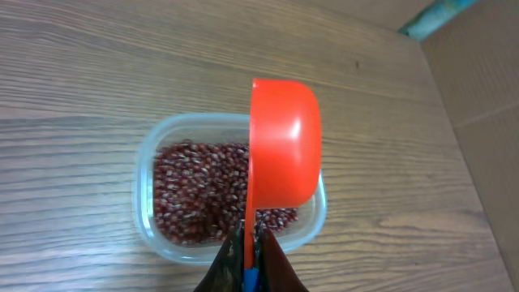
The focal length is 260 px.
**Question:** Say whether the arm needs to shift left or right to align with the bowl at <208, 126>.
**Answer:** left

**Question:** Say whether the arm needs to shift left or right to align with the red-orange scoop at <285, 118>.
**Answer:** right

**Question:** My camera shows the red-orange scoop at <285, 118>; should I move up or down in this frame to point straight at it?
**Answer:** up

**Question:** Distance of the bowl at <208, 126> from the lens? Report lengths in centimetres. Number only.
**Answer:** 22.6

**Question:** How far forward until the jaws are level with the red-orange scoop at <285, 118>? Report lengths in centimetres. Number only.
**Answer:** 2.2

